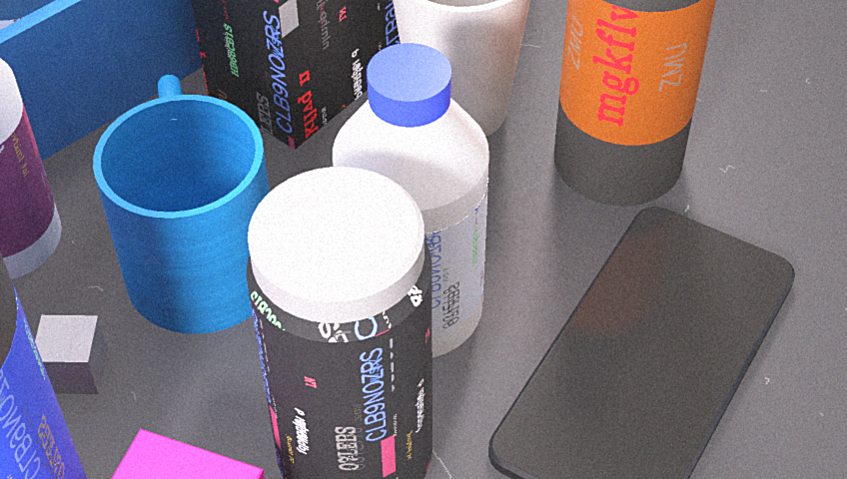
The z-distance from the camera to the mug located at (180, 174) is 60.3 cm.
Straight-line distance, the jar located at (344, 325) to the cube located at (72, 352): 16.4 cm.
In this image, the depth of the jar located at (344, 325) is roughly 43.8 cm.
